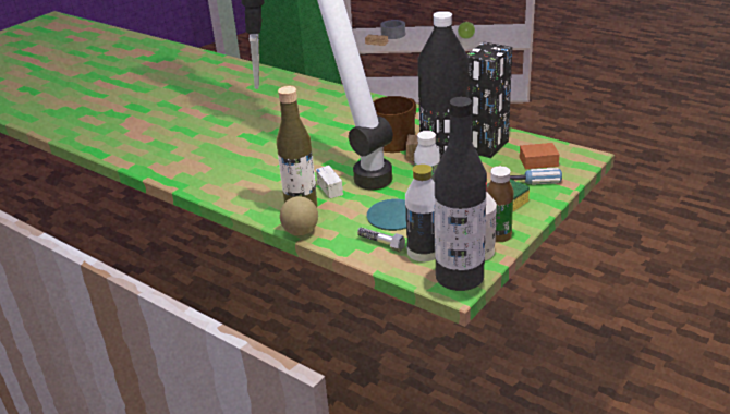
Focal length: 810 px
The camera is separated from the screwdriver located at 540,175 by 4.8 ft.
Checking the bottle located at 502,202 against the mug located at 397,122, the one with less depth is the bottle.
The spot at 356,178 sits 4.9 ft from the camera.
